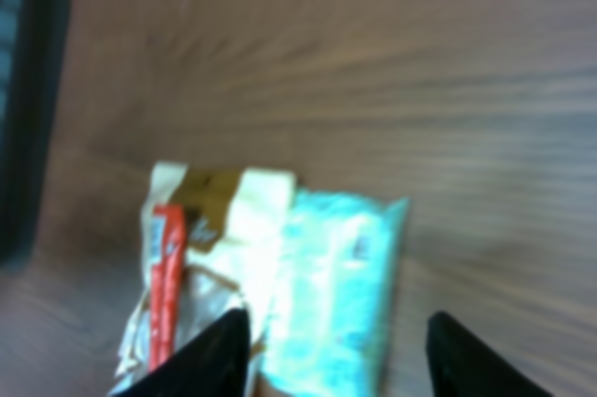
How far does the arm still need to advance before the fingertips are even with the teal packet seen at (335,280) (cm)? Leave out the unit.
10.0
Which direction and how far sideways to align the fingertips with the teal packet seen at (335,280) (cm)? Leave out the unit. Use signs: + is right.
-0.4
